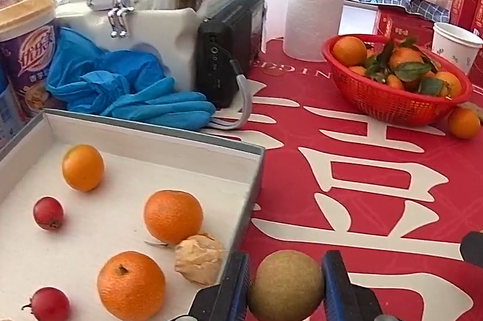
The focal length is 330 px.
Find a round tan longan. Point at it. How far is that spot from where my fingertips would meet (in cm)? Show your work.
Where the fingertips would meet: at (283, 264), depth: about 13.1 cm
Round tan longan: at (285, 288), depth: about 10.1 cm
Forward = object depth - fingertip depth = 10.1 - 13.1 = -3.0 cm
Right of the fingertips: about 0.1 cm
Down from the fingertips: about 0.0 cm
Straight-line distance = sqrt(forward^2 + right^2 + down^2) = sqrt((-3.0)^2 + 0.1^2 + 0.0^2) = 3.0 cm
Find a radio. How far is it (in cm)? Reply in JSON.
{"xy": [227, 53], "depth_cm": 27.8}
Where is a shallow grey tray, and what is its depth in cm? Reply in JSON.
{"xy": [160, 135], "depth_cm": 23.4}
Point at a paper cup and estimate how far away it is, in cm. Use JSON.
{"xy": [455, 47], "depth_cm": 35.9}
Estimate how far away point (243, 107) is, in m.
0.276
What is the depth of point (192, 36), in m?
0.278
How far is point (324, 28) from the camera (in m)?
0.401
